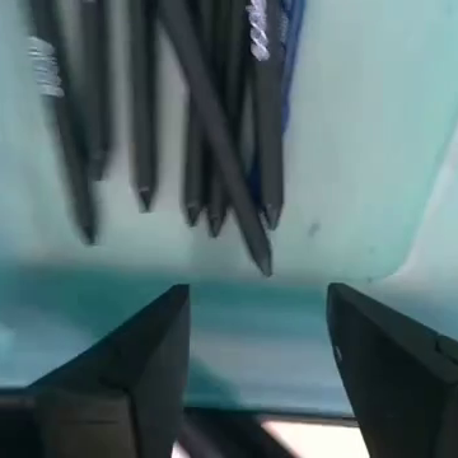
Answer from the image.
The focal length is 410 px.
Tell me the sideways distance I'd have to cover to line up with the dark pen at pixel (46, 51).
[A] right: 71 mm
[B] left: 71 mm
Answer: B
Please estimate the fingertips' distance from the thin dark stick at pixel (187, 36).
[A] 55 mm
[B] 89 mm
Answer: B
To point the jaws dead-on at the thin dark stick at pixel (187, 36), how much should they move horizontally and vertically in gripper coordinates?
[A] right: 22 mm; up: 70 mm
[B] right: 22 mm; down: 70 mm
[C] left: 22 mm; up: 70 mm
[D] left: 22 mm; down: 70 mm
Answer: C
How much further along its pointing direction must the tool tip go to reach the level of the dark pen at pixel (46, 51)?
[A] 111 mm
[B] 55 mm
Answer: B
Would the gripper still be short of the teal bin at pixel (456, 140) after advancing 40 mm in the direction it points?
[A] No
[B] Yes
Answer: B
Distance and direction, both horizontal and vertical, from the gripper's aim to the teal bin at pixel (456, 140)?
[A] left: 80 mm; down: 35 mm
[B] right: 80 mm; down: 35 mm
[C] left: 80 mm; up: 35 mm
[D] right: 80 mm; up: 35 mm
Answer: D
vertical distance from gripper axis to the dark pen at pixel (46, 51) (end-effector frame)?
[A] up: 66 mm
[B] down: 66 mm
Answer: A
